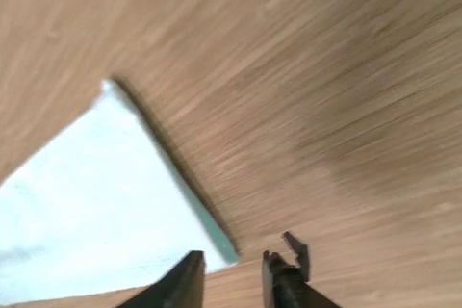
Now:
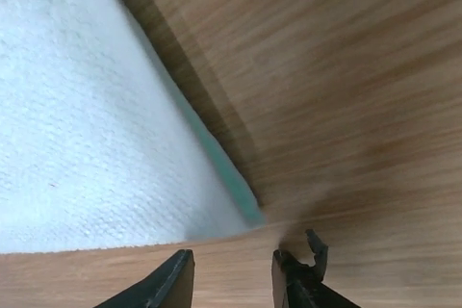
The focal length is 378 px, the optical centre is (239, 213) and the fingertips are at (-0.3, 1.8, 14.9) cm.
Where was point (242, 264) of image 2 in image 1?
[229, 294]
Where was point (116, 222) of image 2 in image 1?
[147, 266]
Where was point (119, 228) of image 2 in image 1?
[149, 270]
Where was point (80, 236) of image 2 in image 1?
[121, 279]
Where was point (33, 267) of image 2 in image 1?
out of view
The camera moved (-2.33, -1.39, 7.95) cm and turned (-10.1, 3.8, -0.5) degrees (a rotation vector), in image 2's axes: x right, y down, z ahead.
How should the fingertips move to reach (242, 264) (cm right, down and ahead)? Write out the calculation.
Match in image 1: (229, 294)
Lens distortion: small
Corrected for the turn = (229, 294) rotated by (10.1, -3.8, 0.5) degrees = (204, 226)
Parallax in x = 204 - 242 = -38 px
Pixels from centre = 204 - 239 = -35 px
Depth = (focal length * move right - pixels from centre * move ahead) / parallax = (378 * (-2.33) - (-35) * 7.95) / (-38) = (-880.74 - (-278.25)) / (-38) = -602.49 / (-38) = 15.9 cm
Right of the camera = (x - centre x) * depth / focal length = (242 - 239) * 15.9 / 378 = 0.1 cm
Down from the camera = (y - centre y) * depth / focal length = (264 - 213) * 15.9 / 378 = 2.1 cm
Offset = (right, down, depth) - fingertips = (0.1, 2.1, 15.9) - (-0.3, 1.8, 14.9) = (0.4, 0.3, 1.0) cm
Between the fingers? yes
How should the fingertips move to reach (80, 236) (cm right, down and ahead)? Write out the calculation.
Match in image 1: (121, 279)
Lens distortion: small
Corrected for the turn = (121, 279) rotated by (10.1, -3.8, 0.5) degrees = (95, 211)
Parallax in y = 211 - 236 = -25 px
Pixels from centre = 211 - 213 = -2 px
Depth = (focal length * move down - pixels from centre * move ahead) / parallax = (378 * (-1.39) - (-2) * 7.95) / (-25) = (-525.42 - (-15.9)) / (-25) = -509.52 / (-25) = 20.4 cm
Right of the camera = (x - centre x) * depth / focal length = (80 - 239) * 20.4 / 378 = -8.6 cm
Down from the camera = (y - centre y) * depth / focal length = (236 - 213) * 20.4 / 378 = 1.2 cm
Offset = (right, down, depth) - fingertips = (-8.6, 1.2, 20.4) - (-0.3, 1.8, 14.9) = (-8.3, -0.6, 5.5) cm
Between the fingers? no
